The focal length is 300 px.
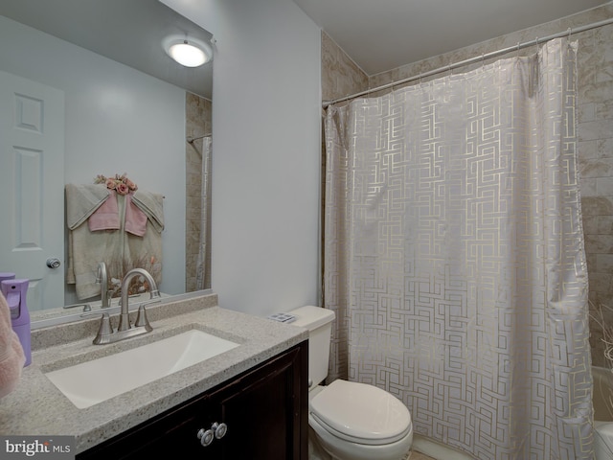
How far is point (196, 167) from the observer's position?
1262 mm

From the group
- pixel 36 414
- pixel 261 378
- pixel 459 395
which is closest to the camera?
pixel 36 414

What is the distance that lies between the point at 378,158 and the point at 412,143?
20 cm

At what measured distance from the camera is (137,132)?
1.09m

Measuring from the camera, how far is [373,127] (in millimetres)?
1812

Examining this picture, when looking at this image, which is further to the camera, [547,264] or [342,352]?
[342,352]

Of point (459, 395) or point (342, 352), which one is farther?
point (342, 352)

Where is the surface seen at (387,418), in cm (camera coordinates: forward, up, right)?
(127, -80, 34)

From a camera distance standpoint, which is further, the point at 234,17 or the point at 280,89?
the point at 280,89

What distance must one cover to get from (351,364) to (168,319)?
1.17 m

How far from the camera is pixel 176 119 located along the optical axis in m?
1.21

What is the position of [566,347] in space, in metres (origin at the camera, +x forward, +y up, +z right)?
(1.25, -0.49, 1.09)

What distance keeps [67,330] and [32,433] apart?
19.0 inches

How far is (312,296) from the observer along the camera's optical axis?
6.43 feet

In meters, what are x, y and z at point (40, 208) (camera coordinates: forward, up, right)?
(0.86, 0.06, -0.77)

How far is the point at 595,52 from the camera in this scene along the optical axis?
1.84m

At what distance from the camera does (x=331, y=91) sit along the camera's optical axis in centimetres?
210

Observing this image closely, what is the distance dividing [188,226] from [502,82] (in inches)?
62.9

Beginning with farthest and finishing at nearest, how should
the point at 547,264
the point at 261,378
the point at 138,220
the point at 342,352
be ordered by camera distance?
the point at 342,352, the point at 547,264, the point at 138,220, the point at 261,378

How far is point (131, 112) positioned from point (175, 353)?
855mm

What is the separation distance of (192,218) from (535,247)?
1.54 m

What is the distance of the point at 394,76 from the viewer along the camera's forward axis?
253 centimetres

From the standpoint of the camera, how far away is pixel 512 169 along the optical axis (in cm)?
139
